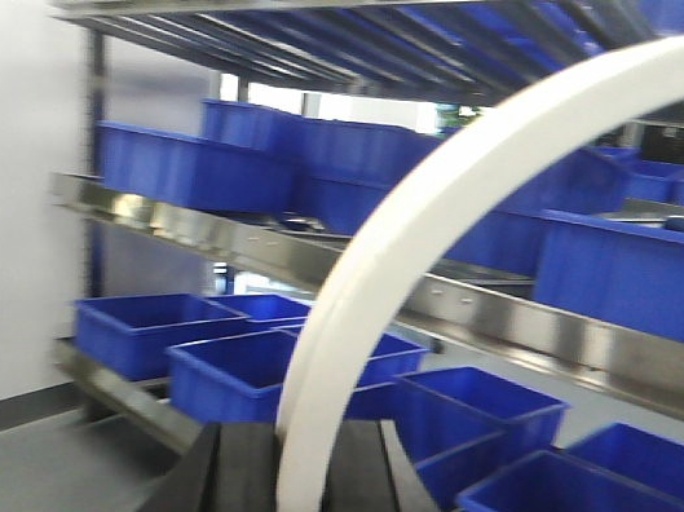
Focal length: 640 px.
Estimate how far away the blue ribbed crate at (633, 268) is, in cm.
88.6
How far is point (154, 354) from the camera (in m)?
2.085
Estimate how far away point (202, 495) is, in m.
0.087
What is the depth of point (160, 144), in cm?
166.3
